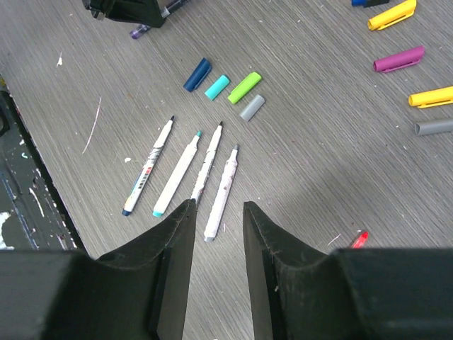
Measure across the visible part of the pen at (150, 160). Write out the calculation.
True size ≈ 13.3 cm
Edge pixels: (124, 215), (172, 116)
Size in pixels = √((172 - 124)² + (215 - 116)²) = 110 px
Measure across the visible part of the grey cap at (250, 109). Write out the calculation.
True size ≈ 3.1 cm
Edge pixels: (243, 118), (262, 96)
Size in pixels = √((262 - 243)² + (118 - 96)²) = 29 px
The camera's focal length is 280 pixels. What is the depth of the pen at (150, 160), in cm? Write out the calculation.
Distance from the camera = focal length · true size / size in pixels = 280 · 13.3 / 110 = 33.9 cm
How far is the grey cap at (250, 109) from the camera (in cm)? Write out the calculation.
Distance from the camera = focal length · true size / size in pixels = 280 · 3.1 / 29 = 29.9 cm
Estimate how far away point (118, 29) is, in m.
0.372
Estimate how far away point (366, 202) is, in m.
0.270
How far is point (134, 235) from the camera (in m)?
0.342
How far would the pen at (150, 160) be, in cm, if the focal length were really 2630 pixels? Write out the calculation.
Distance from the camera = focal length · true size / size in pixels = 2630 · 13.3 / 110 = 318.0 cm
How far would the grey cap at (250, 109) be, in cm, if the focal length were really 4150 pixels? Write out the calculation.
Distance from the camera = focal length · true size / size in pixels = 4150 · 3.1 / 29 = 443.6 cm
